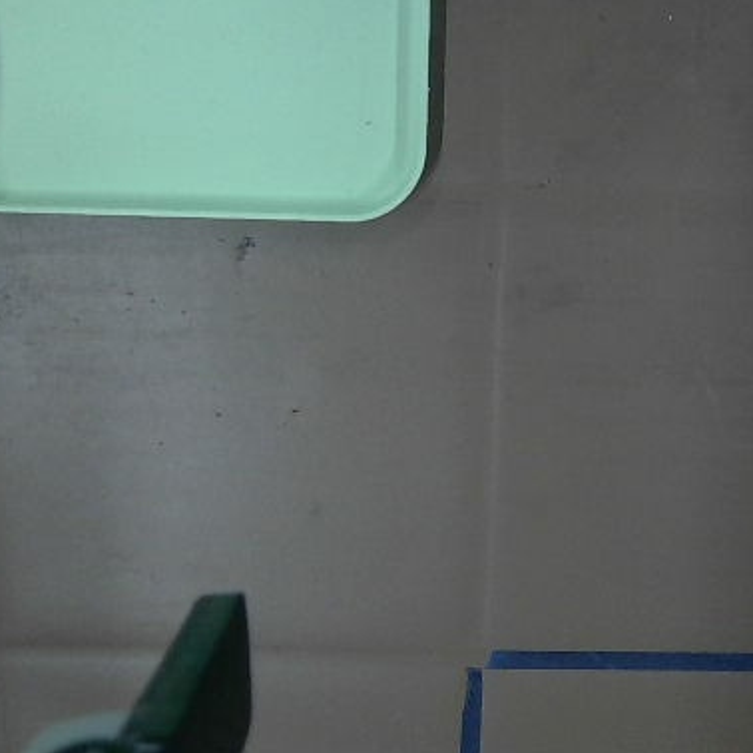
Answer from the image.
The forward offset of the tray at (148, 8) from the gripper's fingertips along the approach axis is 26.9 cm.
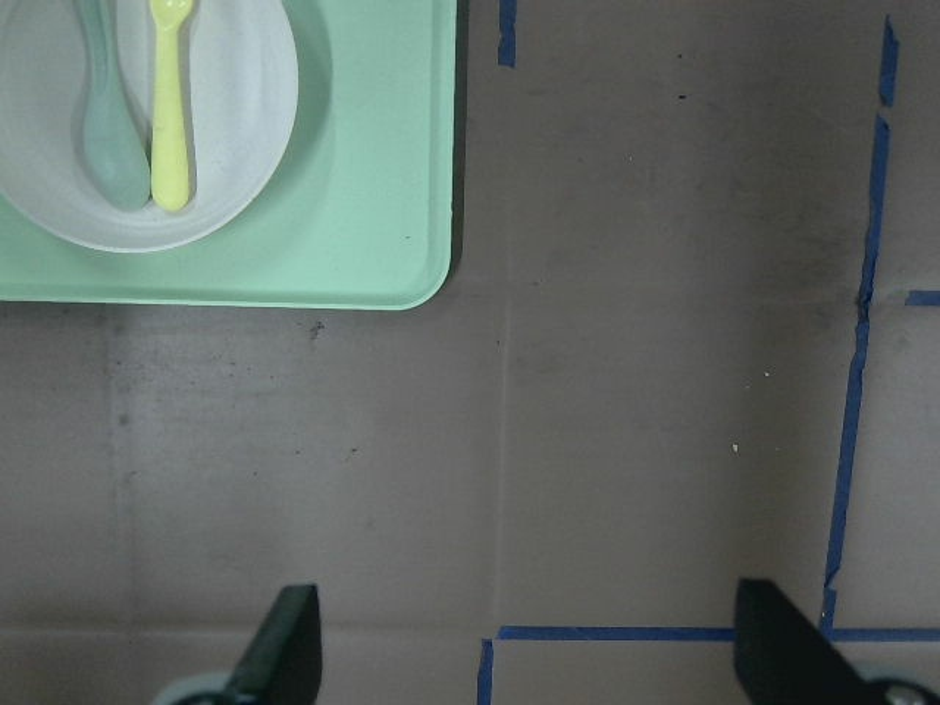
The forward offset of the plate at (240, 47) from the gripper's fingertips along the approach axis is 26.5 cm.
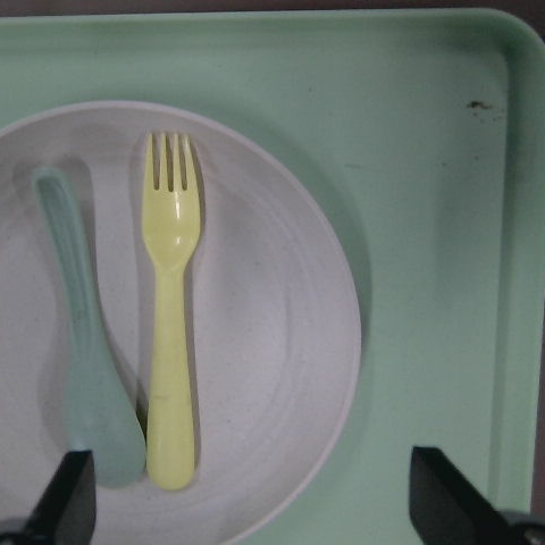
The forward offset of the fork at (170, 199) from the gripper's fingertips along the approach axis is 7.2 cm.
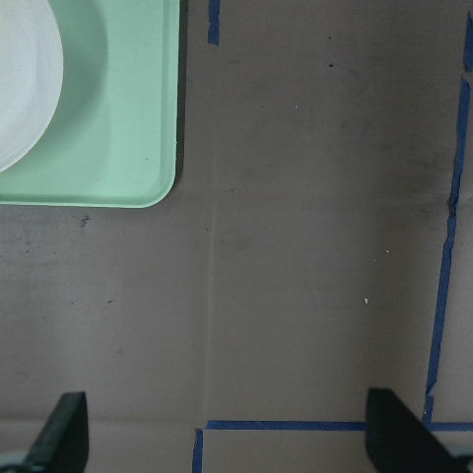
The forward offset of the plate at (23, 43) from the gripper's fingertips along the approach axis is 26.4 cm.
